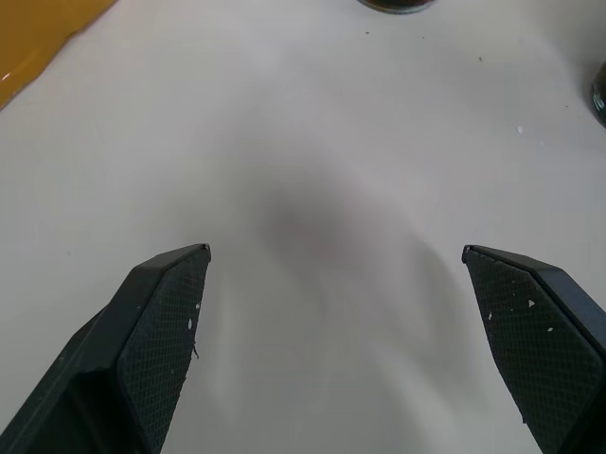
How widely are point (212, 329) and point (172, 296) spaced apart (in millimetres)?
47

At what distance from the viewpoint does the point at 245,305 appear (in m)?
0.123

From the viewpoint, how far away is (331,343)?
121 mm

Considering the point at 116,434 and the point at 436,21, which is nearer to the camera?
the point at 116,434

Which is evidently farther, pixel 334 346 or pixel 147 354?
pixel 334 346

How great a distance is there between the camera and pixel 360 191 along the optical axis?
142mm

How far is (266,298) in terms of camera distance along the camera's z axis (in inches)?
4.91

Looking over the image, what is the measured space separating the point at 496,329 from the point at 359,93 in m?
0.111

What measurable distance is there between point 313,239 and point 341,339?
0.035 metres

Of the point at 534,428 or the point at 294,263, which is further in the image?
the point at 294,263

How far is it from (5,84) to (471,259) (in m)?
0.191

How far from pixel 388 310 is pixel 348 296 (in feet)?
0.046

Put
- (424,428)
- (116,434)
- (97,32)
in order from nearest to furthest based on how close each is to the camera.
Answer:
(116,434)
(424,428)
(97,32)

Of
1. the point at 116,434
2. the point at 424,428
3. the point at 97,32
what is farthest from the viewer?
the point at 97,32

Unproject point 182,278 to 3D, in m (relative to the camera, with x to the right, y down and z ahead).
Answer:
(-0.027, 0.011, 0.083)

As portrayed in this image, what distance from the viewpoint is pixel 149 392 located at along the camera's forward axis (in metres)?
0.064

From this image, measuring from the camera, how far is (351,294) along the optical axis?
127 millimetres

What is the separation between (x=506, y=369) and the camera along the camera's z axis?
0.266 feet

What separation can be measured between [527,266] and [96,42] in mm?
191

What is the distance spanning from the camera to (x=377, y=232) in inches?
5.34

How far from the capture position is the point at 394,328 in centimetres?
12.3

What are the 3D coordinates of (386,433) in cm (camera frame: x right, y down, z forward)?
(2.5, 6.2, 11.1)

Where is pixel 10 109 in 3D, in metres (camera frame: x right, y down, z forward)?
(-0.121, -0.050, 0.152)
